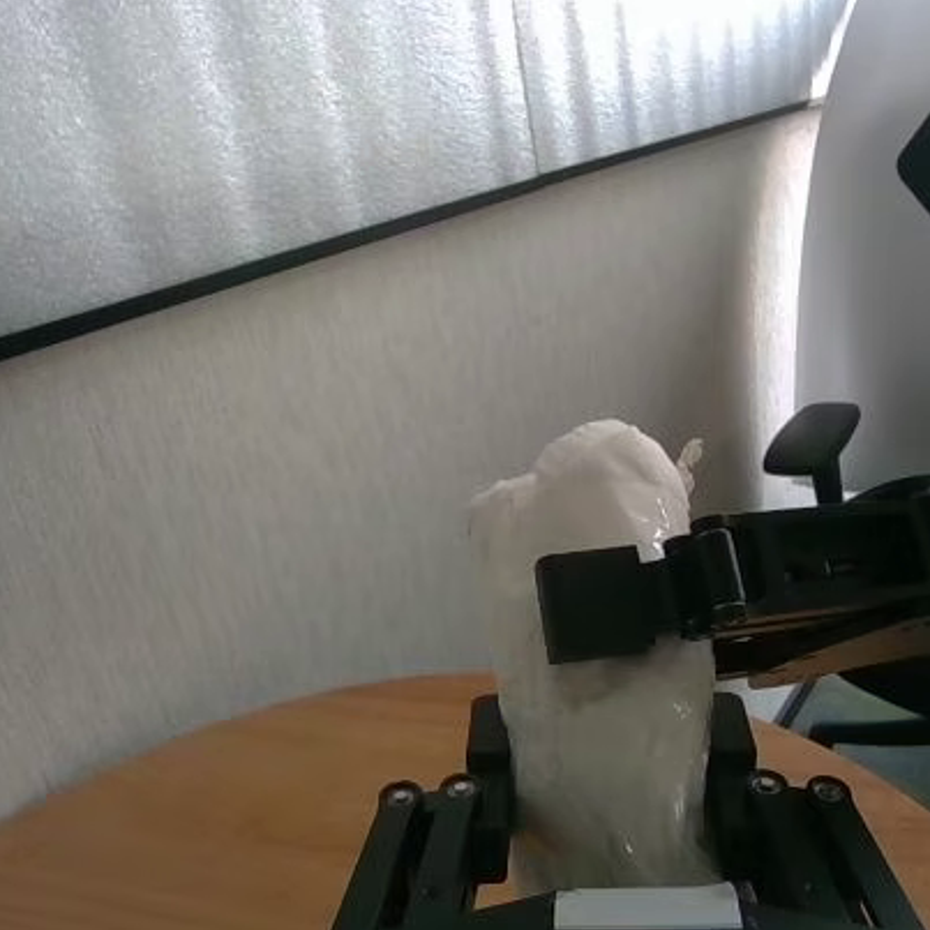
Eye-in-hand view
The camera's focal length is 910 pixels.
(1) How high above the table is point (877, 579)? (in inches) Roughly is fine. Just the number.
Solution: 9
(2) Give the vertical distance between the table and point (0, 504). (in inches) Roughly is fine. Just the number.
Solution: 6
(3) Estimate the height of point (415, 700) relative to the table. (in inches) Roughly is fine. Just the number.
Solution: 0
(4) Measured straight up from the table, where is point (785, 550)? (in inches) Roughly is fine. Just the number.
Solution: 10
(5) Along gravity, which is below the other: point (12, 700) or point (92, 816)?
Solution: point (92, 816)
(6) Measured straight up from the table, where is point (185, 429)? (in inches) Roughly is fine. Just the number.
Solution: 6
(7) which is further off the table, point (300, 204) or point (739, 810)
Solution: point (300, 204)
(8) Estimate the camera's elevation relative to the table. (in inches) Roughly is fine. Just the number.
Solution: 12
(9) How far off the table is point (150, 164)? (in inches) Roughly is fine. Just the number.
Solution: 12
